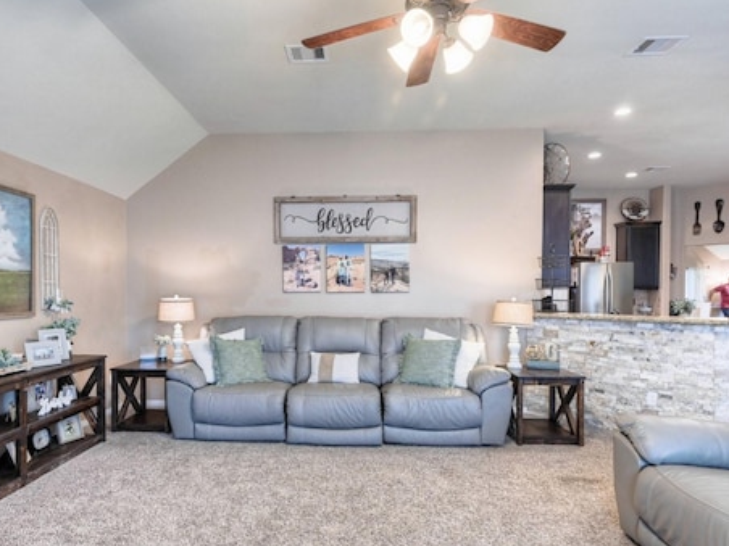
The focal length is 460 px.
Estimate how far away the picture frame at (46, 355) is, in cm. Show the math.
Endpoints: (24, 354), (62, 354)
Real size: about 27.3 cm
Size in the image = 62 - 24 = 38 px
Distance from the camera = focal length * real size / size in the image = 460 * 27.3 / 38 = 330.5 cm
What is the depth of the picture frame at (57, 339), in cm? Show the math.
Endpoints: (38, 329), (70, 357)
Real size: about 31.8 cm
Size in the image = sqrt((70 - 38)^2 + (357 - 329)^2) = 43 px
Distance from the camera = focal length * real size / size in the image = 460 * 31.8 / 43 = 340.2 cm
